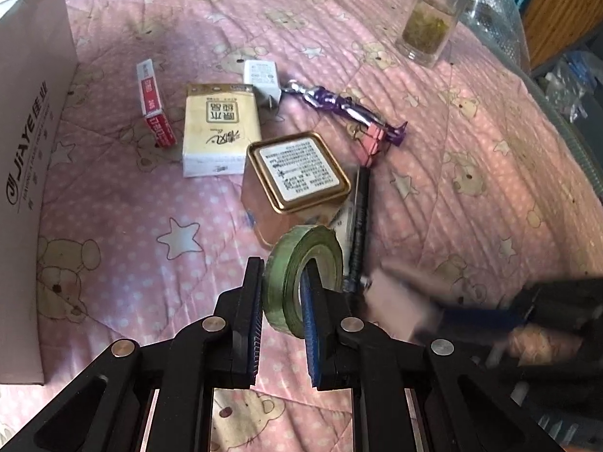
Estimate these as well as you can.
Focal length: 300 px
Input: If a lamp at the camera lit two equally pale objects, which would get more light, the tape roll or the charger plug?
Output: the tape roll
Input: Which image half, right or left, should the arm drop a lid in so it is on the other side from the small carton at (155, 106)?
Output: right
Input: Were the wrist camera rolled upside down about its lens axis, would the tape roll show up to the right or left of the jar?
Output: right
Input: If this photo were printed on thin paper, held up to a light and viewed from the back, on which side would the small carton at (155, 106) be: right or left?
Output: right
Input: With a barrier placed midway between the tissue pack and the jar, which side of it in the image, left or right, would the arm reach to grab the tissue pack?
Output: left
